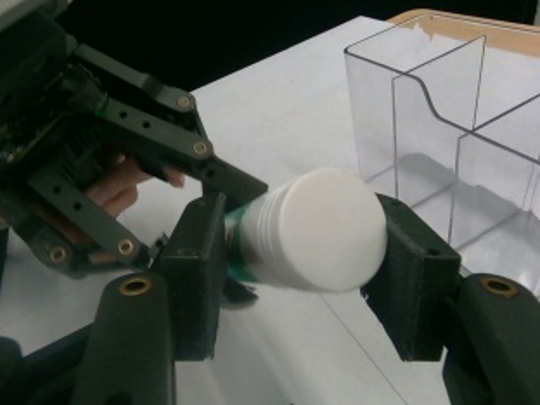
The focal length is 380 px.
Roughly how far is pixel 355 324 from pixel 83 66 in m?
0.177

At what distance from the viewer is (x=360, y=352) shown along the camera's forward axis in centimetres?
18.6

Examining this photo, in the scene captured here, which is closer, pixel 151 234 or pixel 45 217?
pixel 45 217

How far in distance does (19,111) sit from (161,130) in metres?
0.053

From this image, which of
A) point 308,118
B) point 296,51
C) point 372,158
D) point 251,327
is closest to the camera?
point 251,327

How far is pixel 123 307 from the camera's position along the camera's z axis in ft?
0.197

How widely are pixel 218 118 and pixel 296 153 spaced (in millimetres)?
121

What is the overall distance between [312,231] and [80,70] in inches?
4.84

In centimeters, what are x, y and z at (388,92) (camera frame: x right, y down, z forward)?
(5.9, -5.5, 18.8)

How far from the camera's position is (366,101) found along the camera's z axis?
211 mm

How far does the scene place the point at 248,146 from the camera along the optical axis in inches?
13.94

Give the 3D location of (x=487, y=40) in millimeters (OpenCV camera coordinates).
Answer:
(113, -84, 197)

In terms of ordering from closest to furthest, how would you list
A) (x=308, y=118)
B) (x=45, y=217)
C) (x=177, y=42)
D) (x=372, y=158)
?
(x=45, y=217) < (x=372, y=158) < (x=308, y=118) < (x=177, y=42)

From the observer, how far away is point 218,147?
14.23 inches

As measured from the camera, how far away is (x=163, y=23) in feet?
2.543

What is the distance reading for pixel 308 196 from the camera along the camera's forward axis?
0.087 m

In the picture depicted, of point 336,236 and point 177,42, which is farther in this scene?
point 177,42

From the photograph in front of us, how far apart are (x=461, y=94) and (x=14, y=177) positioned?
22.0 cm

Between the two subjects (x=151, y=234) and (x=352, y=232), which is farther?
(x=151, y=234)

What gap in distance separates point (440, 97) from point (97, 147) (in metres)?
0.176

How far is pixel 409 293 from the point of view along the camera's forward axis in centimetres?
7.4

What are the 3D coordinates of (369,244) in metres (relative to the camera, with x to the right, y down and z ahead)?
(0.022, 0.010, 0.085)

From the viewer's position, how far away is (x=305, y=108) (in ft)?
1.247
